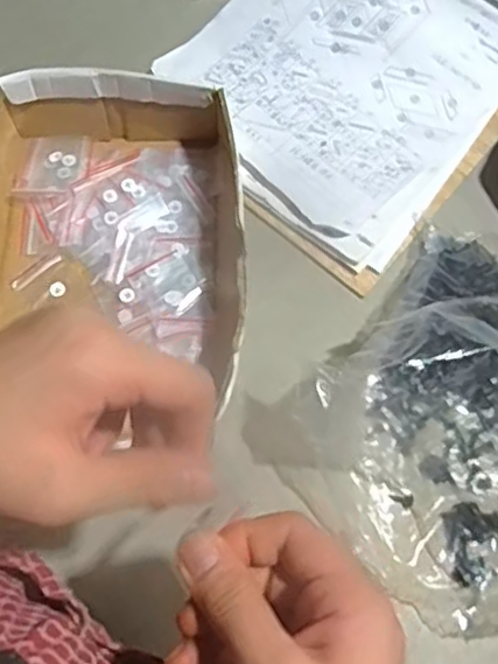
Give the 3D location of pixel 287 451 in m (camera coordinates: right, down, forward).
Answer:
(0.025, 0.076, 0.493)

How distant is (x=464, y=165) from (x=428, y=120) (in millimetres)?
46

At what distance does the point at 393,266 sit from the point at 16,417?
336 mm

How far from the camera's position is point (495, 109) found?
0.57 metres

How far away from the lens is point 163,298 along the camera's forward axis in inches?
20.08

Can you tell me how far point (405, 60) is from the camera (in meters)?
0.57

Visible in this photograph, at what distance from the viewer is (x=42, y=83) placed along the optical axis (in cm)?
49.7

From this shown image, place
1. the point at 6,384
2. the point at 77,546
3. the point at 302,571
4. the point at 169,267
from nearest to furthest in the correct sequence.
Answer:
the point at 6,384
the point at 302,571
the point at 77,546
the point at 169,267

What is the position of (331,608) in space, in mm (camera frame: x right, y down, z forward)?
(32, 104, 294)

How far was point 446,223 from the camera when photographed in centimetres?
55.3

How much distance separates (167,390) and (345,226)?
0.926ft

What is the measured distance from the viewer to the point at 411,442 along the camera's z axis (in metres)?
0.50

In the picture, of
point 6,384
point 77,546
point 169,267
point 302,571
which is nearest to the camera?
point 6,384

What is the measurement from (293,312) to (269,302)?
1.8 cm

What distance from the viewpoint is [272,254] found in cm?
53.6

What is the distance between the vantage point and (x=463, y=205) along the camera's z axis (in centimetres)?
55.9

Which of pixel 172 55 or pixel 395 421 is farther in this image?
pixel 172 55

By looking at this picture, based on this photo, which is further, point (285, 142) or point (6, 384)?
point (285, 142)

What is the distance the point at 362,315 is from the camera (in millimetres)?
526

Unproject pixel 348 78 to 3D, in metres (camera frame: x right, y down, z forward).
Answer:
(0.079, -0.202, 0.575)

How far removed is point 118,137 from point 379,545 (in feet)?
1.11

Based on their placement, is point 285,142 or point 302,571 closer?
point 302,571

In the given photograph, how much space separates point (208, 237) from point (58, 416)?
0.28 meters
